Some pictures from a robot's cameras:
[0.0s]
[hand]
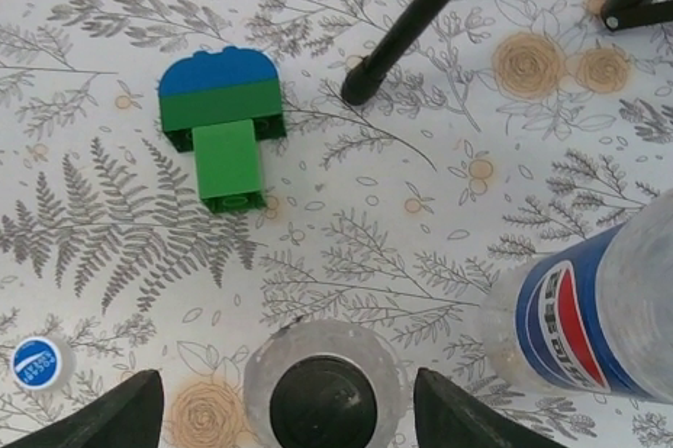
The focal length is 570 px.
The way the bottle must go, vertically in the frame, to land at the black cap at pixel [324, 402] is down.
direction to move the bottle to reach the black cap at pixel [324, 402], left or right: left
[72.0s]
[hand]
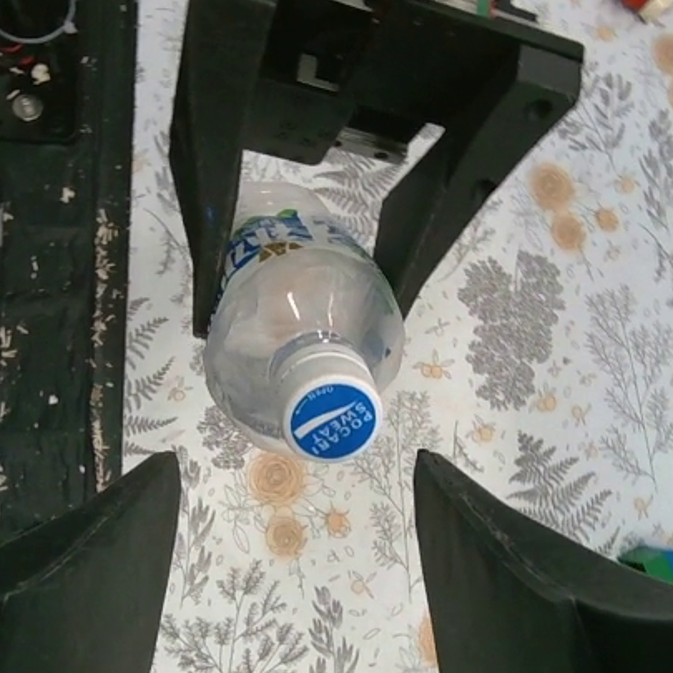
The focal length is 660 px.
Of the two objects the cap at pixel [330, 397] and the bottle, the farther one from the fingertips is the bottle.
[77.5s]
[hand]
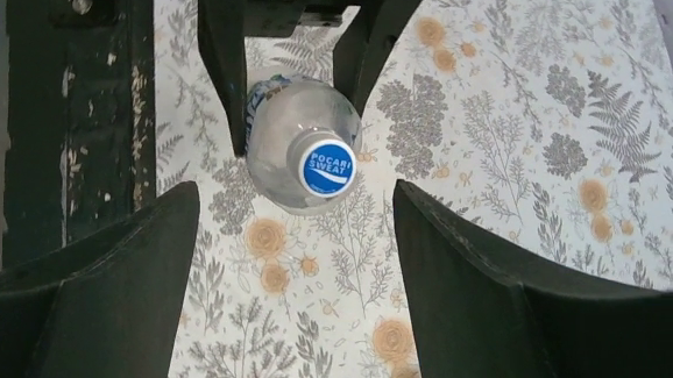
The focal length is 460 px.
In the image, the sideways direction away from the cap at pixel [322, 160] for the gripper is left.
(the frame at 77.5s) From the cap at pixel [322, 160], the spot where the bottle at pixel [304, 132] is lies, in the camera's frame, 0.8 centimeters to the left, 1.4 centimeters up and 1.8 centimeters forward.
